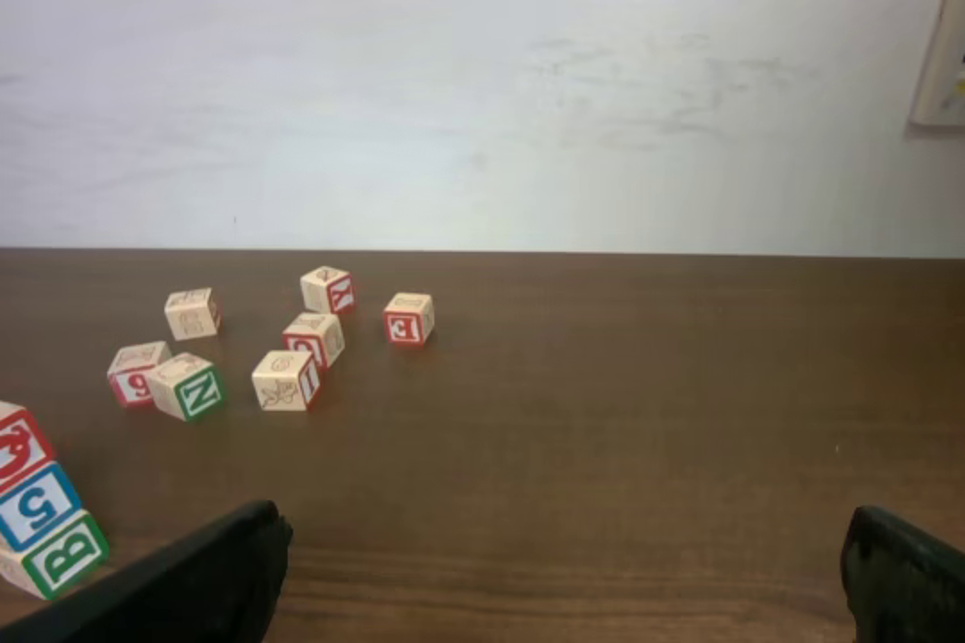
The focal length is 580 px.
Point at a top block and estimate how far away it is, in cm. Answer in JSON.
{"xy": [326, 284], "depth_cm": 48.8}
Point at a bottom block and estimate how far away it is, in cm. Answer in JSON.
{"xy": [43, 568], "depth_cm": 26.2}
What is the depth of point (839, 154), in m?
0.57
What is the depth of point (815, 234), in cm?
61.8
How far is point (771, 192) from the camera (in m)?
0.59
